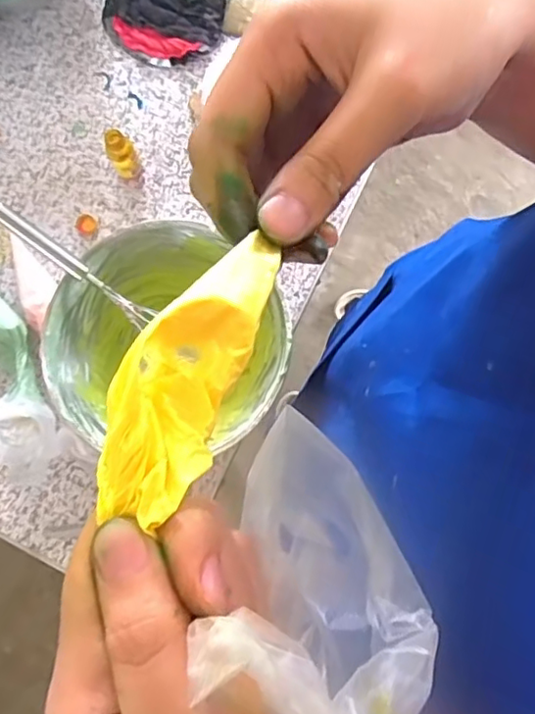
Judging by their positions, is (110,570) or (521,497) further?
(521,497)

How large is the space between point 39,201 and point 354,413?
1.779 ft

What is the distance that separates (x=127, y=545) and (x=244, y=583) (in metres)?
0.036

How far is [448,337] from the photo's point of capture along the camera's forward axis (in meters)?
0.276

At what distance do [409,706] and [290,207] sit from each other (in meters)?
0.127

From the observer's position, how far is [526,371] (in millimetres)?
222

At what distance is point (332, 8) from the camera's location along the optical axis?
0.552 feet

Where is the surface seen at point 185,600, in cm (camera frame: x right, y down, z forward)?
(-1.9, 5.7, 14.9)

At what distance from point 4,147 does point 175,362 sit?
67.3cm

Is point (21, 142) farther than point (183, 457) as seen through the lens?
Yes

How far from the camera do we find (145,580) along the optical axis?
151mm

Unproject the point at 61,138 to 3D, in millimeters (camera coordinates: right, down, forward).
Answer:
(-254, -268, 716)

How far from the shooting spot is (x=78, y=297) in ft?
2.049

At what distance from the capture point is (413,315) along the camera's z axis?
31.8 centimetres

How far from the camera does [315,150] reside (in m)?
0.173

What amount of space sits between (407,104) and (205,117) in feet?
0.196

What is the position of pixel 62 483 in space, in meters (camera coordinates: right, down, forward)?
(-0.223, 0.135, 0.670)

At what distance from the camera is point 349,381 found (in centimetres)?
35.5

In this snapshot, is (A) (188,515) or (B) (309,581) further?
(B) (309,581)

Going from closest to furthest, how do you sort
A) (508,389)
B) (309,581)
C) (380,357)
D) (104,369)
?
1. (309,581)
2. (508,389)
3. (380,357)
4. (104,369)

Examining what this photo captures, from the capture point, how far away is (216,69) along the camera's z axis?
0.723 m

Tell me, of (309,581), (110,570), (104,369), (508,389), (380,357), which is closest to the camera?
(110,570)

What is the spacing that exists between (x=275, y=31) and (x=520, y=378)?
146 millimetres
